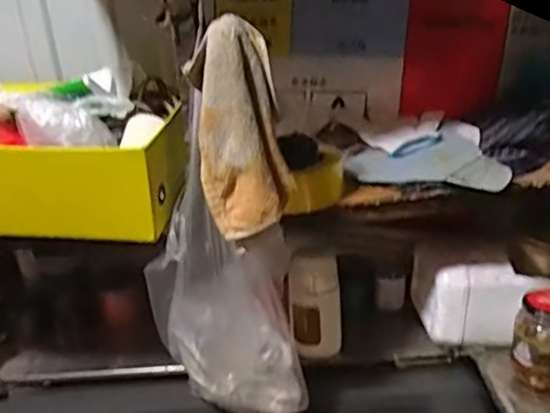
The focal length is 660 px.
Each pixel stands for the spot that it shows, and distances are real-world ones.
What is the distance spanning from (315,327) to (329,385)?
0.085 meters

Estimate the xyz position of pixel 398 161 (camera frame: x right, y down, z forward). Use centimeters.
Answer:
(16.8, -6.1, 89.5)

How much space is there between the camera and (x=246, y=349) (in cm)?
77.7

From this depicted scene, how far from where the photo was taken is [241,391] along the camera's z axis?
778 millimetres

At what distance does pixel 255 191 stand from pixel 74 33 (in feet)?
1.789

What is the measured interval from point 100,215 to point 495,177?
58.9cm

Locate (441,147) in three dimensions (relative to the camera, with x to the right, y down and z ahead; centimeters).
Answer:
(22.2, -7.9, 87.8)

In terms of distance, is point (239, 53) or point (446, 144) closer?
point (239, 53)

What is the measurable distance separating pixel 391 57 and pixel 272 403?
55.9 cm

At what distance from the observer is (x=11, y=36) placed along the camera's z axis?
1.060 meters

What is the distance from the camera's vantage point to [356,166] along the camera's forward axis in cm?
89.7

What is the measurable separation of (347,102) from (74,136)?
434 mm

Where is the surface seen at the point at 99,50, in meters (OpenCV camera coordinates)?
(-0.288, -0.256, 1.076)

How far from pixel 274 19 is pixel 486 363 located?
23.70 inches

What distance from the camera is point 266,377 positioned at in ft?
2.591

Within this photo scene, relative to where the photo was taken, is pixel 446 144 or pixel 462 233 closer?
pixel 446 144

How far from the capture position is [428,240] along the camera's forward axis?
104.9 centimetres

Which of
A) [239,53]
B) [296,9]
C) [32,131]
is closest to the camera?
[239,53]

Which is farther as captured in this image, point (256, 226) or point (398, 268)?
point (398, 268)

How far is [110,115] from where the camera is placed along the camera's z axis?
0.898 meters

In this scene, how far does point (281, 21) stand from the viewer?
1.012m

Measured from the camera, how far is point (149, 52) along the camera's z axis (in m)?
1.039

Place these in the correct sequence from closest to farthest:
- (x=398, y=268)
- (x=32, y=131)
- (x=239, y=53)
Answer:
(x=239, y=53) < (x=32, y=131) < (x=398, y=268)
